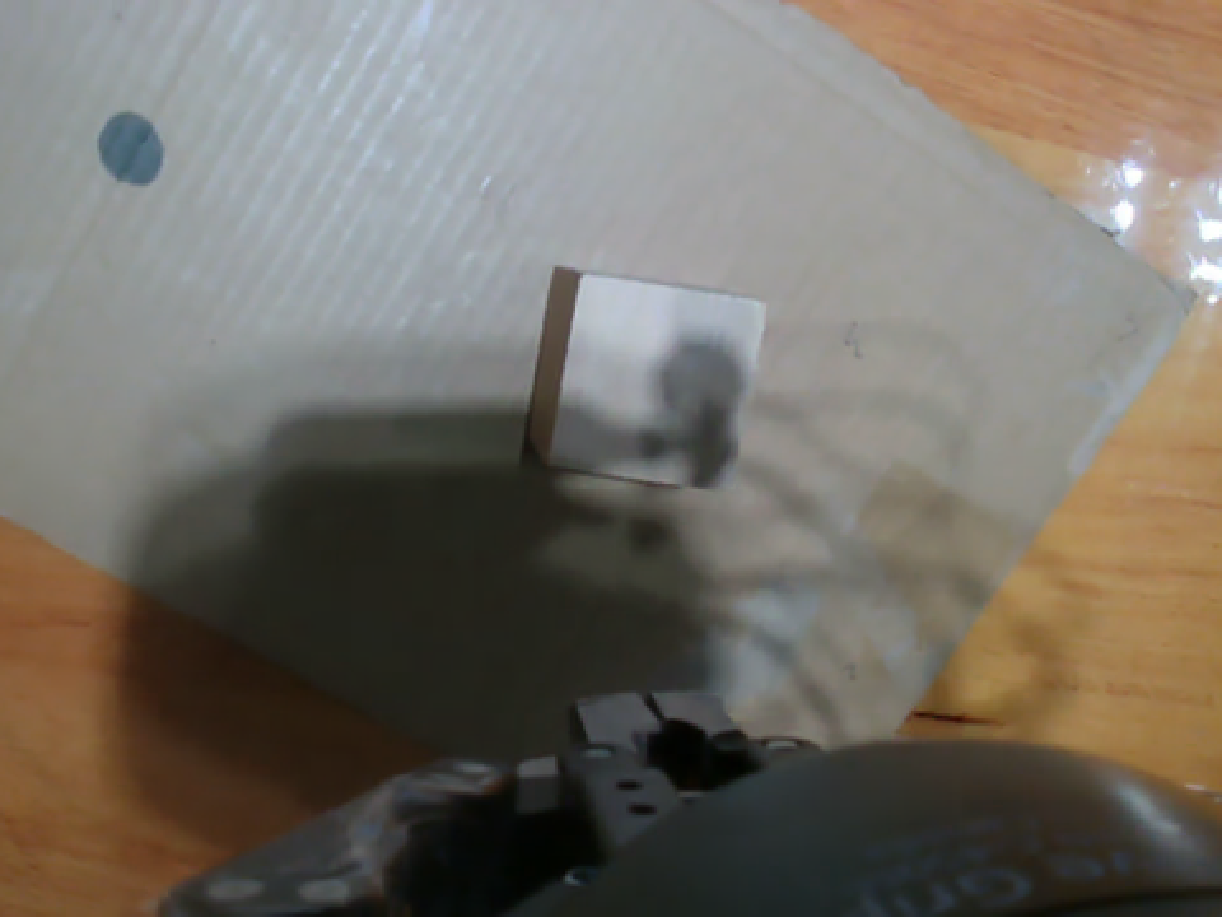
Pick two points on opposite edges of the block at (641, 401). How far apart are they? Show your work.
Physical span ≈ 6.0 cm
Opposite edges: (629, 480), (661, 284)
Span in the image = √((661 - 629)² + (480 - 284)²) = 199 px
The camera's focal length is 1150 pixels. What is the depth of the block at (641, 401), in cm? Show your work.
Distance from the camera = focal length × physical span / span in the image = 1150 × 6.0 / 199 = 34.7 cm
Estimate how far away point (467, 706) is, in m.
0.430
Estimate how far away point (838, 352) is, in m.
0.414
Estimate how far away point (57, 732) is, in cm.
42.5
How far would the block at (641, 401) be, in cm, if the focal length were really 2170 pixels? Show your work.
Distance from the camera = focal length × physical span / span in the image = 2170 × 6.0 / 199 = 65.4 cm
